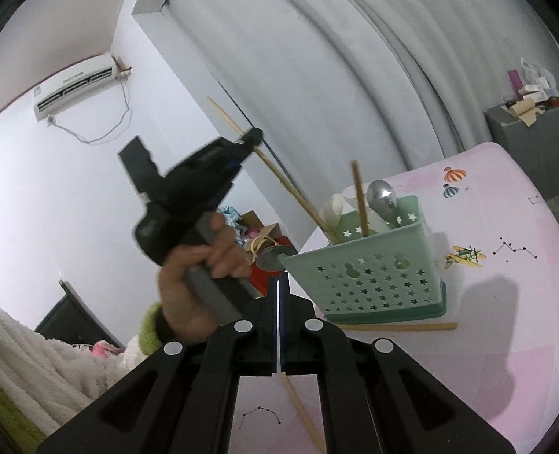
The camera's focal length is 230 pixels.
Any metal spoon in view? Write 1 for yes and 0 for no. -> 1
how far away is the green utensil basket from the camera in this shot -> 22.3 centimetres.
Give a pixel on a white spoon, and its distance along the optical axis in cm. -> 335,206, 28.6 centimetres
what depth is the point at 344,318 at -> 29.4 centimetres.
